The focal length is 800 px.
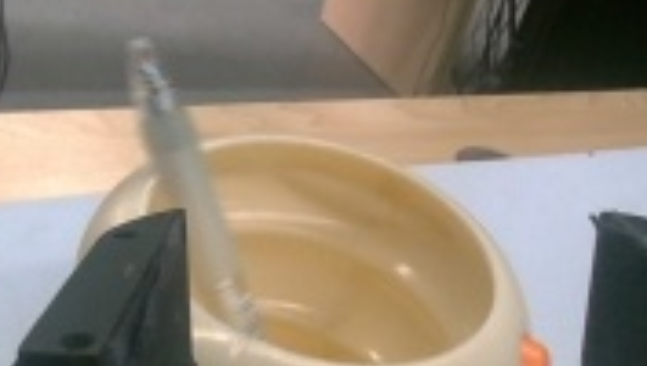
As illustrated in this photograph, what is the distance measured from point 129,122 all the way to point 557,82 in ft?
3.985

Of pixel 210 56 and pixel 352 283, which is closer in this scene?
pixel 352 283

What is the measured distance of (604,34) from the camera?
140.4 centimetres

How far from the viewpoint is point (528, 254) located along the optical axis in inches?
14.57

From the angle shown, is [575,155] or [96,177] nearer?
[96,177]

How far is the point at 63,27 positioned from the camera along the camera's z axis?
190.7 cm

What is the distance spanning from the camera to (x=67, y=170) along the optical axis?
371 millimetres

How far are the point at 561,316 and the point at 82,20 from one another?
182.9 centimetres

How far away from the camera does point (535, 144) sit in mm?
506

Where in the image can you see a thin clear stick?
[191,181]

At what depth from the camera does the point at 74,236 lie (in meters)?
0.307

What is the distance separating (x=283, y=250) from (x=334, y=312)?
23 millimetres

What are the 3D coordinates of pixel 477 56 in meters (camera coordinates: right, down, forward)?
(0.362, -0.294, 1.919)

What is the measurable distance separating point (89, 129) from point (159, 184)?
24.7cm

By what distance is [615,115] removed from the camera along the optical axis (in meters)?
0.580

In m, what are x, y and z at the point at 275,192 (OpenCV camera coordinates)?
(-0.013, 0.003, 0.216)

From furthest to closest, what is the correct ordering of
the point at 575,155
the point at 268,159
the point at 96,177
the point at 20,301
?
the point at 575,155
the point at 96,177
the point at 20,301
the point at 268,159

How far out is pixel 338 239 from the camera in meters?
0.219
